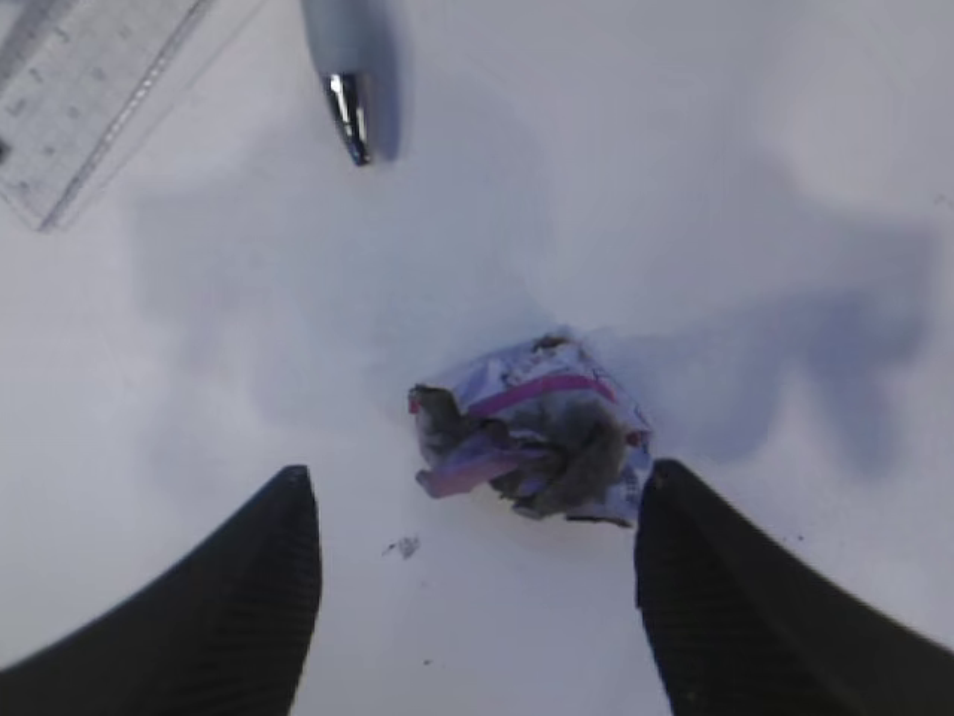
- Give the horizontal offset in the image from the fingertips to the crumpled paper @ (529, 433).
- right by 1.0 centimetres
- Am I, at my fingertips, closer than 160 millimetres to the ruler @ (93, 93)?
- yes
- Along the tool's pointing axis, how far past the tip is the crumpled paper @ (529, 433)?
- 0.8 centimetres
